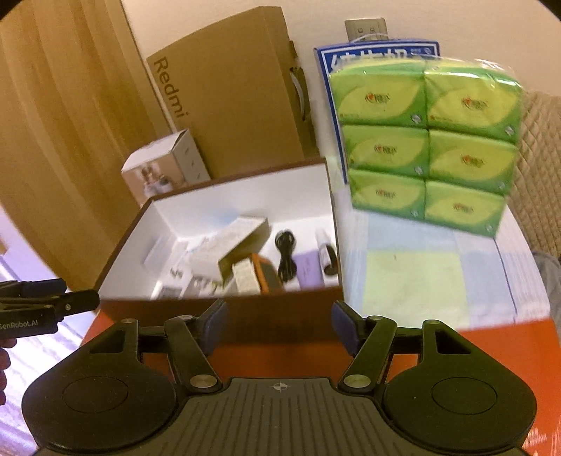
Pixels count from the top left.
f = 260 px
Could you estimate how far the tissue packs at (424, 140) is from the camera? Approx. 11.6 in
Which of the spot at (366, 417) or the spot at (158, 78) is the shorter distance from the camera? The spot at (366, 417)
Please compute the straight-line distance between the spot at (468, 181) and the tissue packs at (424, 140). Approx. 3.4 in
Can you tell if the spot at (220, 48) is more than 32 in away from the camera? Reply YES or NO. NO
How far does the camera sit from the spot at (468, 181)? Approx. 11.4 in
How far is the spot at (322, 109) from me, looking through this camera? Approx. 20.6 in
